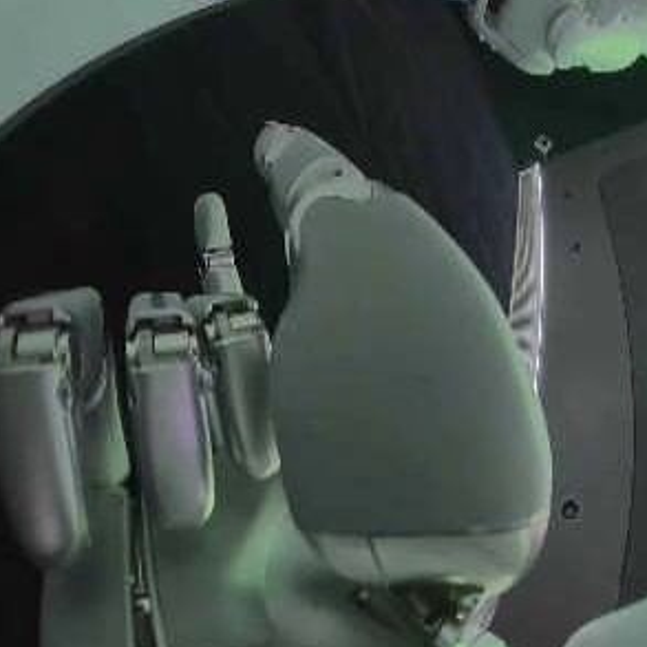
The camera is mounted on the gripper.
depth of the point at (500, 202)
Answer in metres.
1.729 metres

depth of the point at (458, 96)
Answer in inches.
58.9 inches

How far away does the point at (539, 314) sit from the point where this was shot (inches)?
58.9 inches

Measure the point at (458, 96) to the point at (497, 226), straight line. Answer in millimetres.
688 millimetres

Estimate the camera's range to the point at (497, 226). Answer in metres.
1.642 metres

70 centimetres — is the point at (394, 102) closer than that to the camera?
no

